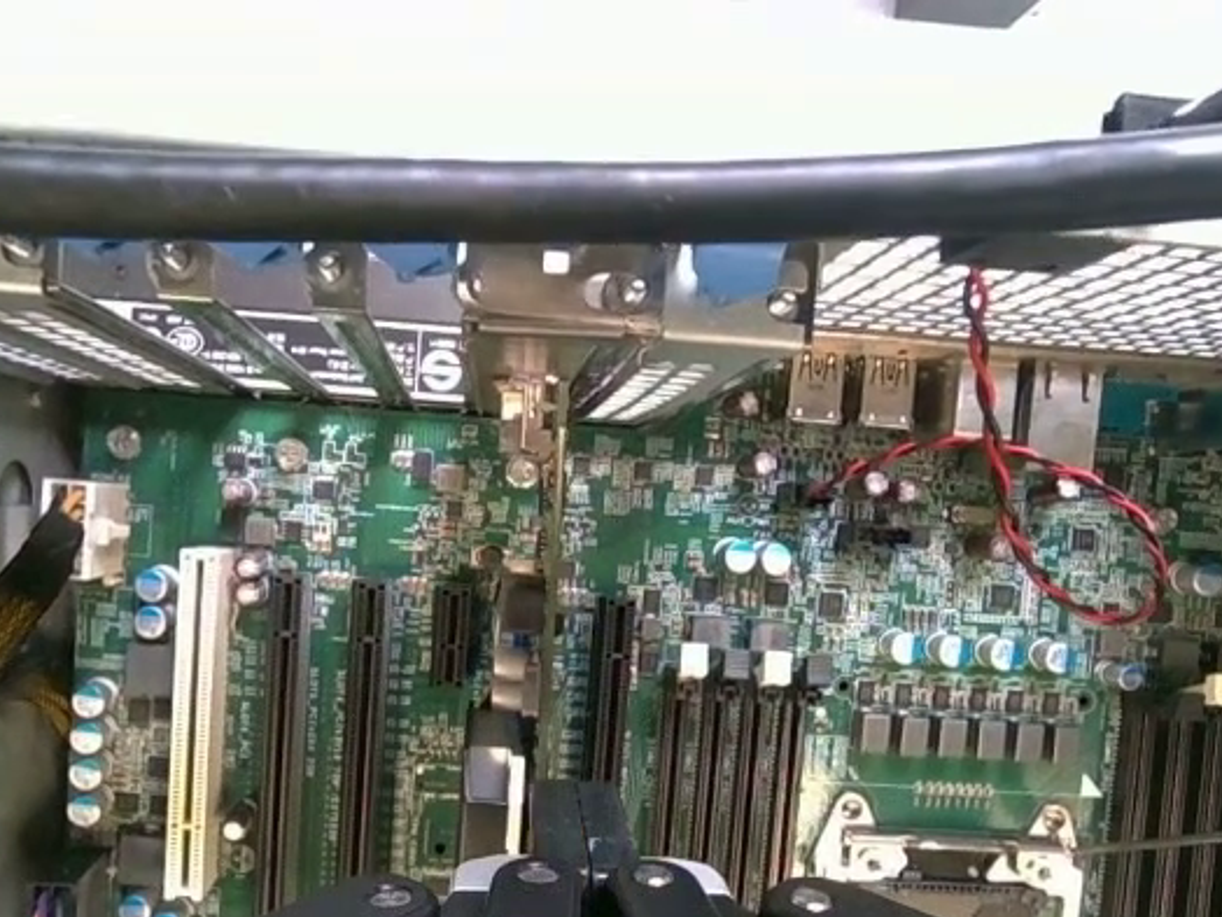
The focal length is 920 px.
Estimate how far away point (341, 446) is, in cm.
23.3
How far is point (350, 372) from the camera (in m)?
0.18
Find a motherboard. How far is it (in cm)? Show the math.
Position in the image: (369, 624)
Opposite edges: (75, 663), (1205, 705)
Size in pixels = √((1205 - 75)² + (705 - 663)²) = 1131 px
True size ≈ 28.4 cm
Depth = focal length · true size / size in pixels = 920 · 28.4 / 1131 = 23.1 cm
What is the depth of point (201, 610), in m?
0.22
